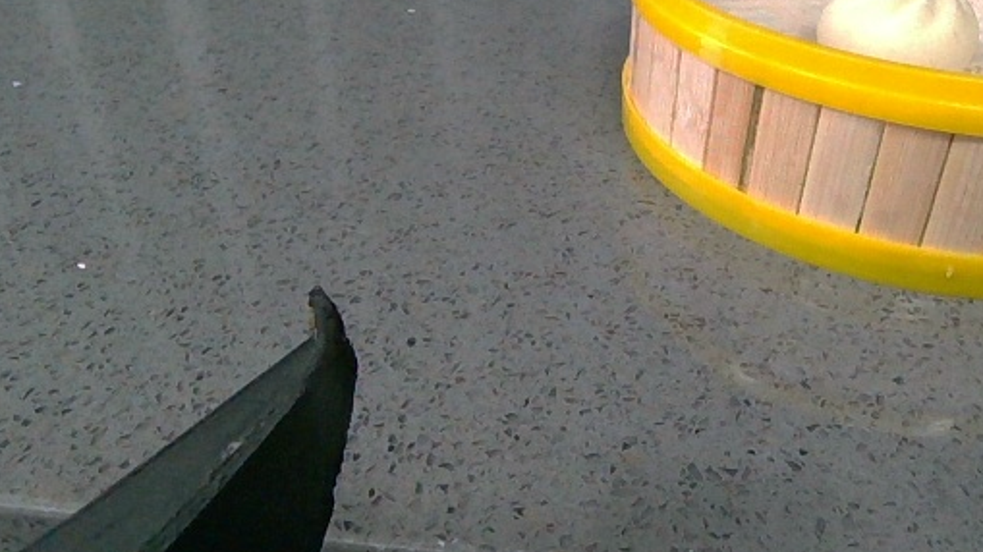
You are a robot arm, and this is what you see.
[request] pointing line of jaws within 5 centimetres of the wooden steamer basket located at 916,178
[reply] no
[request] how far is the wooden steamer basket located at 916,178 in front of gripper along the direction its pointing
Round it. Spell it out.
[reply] eleven centimetres
